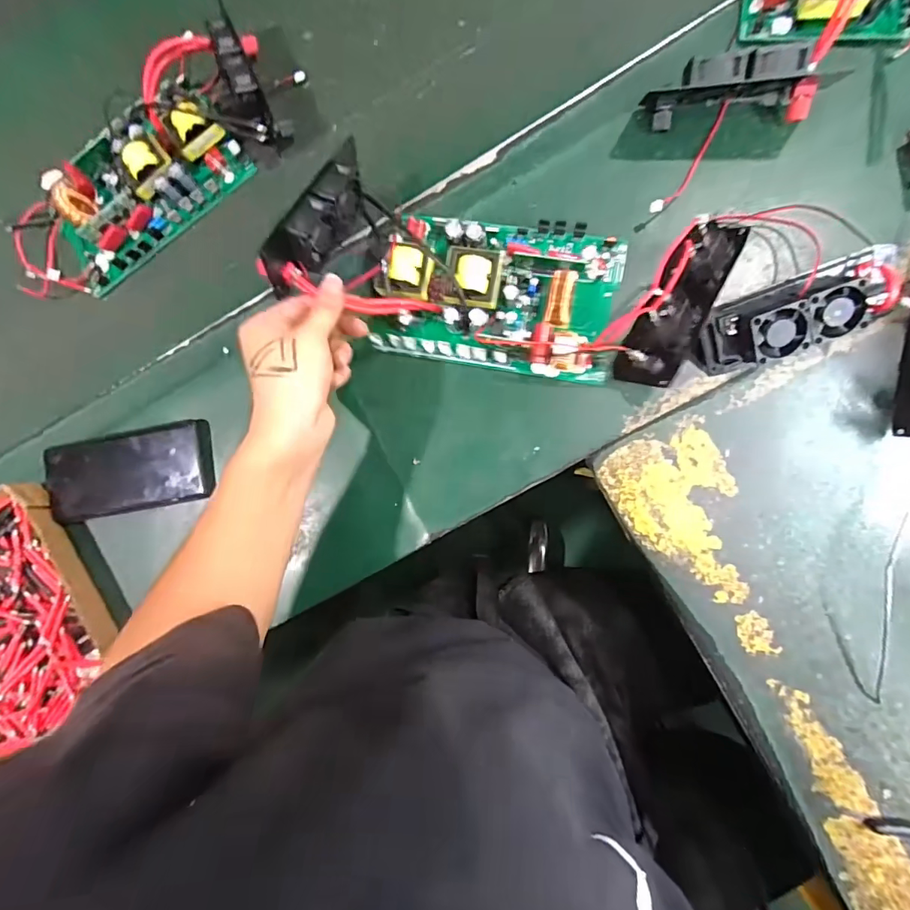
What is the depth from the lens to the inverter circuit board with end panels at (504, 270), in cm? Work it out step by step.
Edge pixels: (271, 230), (705, 320)
Real size across the view ~ 37.0 cm
Size in the image = sqrt((705 - 271)**2 + (320 - 230)**2) = 443 px
Focal length ~ 470 px
Depth = focal length * real size / size in the image = 470 * 37.0 / 443 = 39.3 cm
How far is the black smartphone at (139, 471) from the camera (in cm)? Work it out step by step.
Edge pixels: (45, 488), (213, 454)
Real size across the view ~ 16.7 cm
Size in the image = sqrt((213 - 45)**2 + (488 - 454)**2) = 171 px
Depth = focal length * real size / size in the image = 470 * 16.7 / 171 = 45.9 cm
